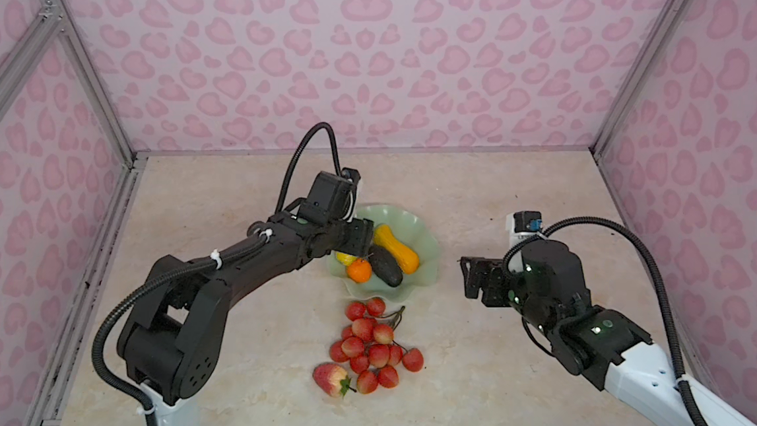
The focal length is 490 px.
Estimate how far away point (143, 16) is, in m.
0.996
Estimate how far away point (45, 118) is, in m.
0.952
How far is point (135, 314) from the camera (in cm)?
52.5
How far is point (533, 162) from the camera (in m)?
1.219
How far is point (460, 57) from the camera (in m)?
1.075
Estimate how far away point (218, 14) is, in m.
0.996
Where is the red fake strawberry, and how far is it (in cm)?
(334, 379), 83.4 cm
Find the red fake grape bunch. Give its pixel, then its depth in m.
(367, 345), 0.867 m
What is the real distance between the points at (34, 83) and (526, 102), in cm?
104.6
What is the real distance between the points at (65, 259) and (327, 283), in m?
0.543
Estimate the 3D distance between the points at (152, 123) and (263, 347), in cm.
62.4
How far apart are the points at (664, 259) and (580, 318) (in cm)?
60.0
